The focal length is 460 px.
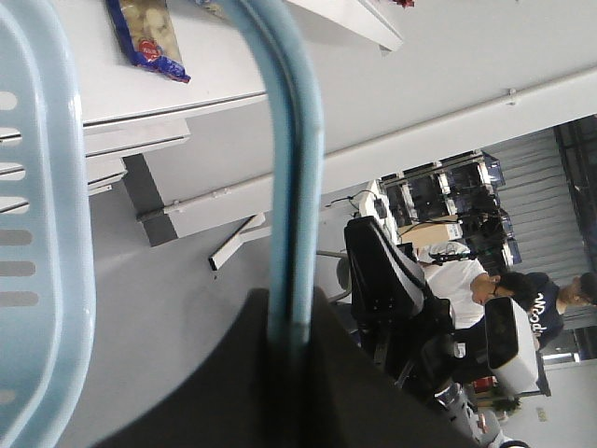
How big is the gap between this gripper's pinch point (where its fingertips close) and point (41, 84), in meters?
0.176

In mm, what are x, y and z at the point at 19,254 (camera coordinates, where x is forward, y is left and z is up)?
(242, 140, -27)

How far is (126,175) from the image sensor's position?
1.526 meters

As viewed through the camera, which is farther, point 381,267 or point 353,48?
point 353,48

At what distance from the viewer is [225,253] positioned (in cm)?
198.3

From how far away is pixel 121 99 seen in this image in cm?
57.5

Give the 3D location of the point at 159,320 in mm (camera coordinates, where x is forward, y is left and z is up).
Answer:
(1561, 431, -398)

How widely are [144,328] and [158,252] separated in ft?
0.886

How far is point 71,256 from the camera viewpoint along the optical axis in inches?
9.78

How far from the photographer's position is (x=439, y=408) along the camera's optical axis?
35.5 cm

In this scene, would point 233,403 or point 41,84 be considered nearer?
point 233,403

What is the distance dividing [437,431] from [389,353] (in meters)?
0.283

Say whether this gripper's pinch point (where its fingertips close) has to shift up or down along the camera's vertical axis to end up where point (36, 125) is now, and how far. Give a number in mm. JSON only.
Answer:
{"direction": "up", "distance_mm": 68}

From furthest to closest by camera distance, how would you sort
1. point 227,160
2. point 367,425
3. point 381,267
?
1. point 227,160
2. point 381,267
3. point 367,425

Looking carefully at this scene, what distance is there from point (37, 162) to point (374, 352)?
0.824ft

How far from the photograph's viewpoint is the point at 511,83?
3.775 ft

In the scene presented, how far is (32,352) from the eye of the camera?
239 millimetres

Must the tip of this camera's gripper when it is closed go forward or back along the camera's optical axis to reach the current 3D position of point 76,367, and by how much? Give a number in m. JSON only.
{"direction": "forward", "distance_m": 0.121}

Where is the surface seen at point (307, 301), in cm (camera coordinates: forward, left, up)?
(10.1, -0.4, -2.2)

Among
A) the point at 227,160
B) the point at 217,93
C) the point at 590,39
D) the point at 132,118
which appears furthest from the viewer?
the point at 227,160

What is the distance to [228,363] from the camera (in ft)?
0.272

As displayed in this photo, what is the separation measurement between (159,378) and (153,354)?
0.080m

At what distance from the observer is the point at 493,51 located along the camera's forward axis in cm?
113.4

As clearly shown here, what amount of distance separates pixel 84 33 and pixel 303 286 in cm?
54.8

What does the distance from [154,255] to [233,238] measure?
50.2 cm

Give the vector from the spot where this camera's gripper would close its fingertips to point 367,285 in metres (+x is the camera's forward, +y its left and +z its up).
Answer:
(0.224, -0.059, -0.031)

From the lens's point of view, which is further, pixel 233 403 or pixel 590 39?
pixel 590 39
